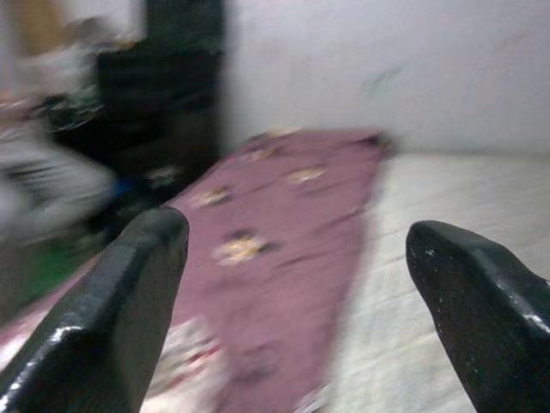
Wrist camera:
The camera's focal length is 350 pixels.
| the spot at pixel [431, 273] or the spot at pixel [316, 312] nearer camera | The spot at pixel [431, 273]. |
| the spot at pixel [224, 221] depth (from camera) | 93.1 centimeters. |
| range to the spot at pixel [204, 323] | 58.8 centimeters. |
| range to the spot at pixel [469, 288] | 7.2 centimeters. |
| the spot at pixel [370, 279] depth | 70.1 centimeters. |
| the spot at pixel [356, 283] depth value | 68.8 centimeters. |
